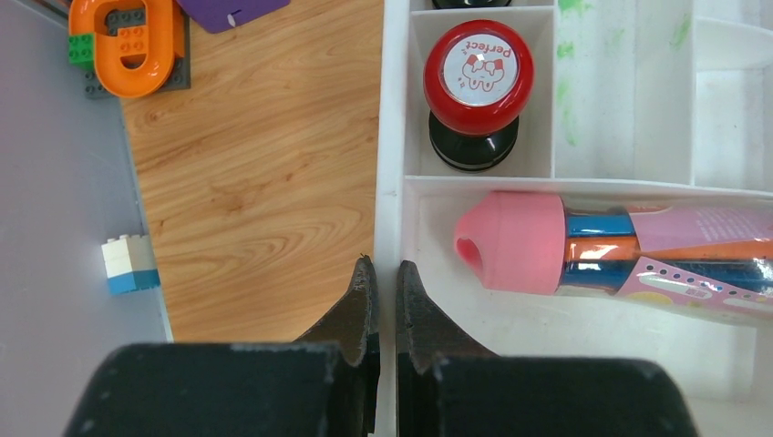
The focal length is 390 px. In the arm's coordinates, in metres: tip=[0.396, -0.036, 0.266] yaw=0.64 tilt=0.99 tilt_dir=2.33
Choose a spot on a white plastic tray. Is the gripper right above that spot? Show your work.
White plastic tray: at (648, 114)
Spot straight below the gripper: (433, 261)
Error right in the image ≈ 0.111 m
Error up in the image ≈ 0.070 m
Image right, in the arm's axes = (cos(yaw), sin(yaw)) = (cos(0.64), sin(0.64)) = (0.802, 0.597)
Image up, in the arm's axes = (-sin(yaw), cos(yaw)) = (-0.597, 0.802)
Move = error right * image right + error up * image up = 0.111 * (0.802, 0.597) + 0.070 * (-0.597, 0.802) = (0.047, 0.122) m
Goal = tip + move = (0.396, -0.036) + (0.047, 0.122) = (0.443, 0.086) m
Distance to move = sqrt(0.047^2 + 0.122^2) = 0.131 m
Lined up (within 0.02 m)? 0.131 >= 0.02, so no
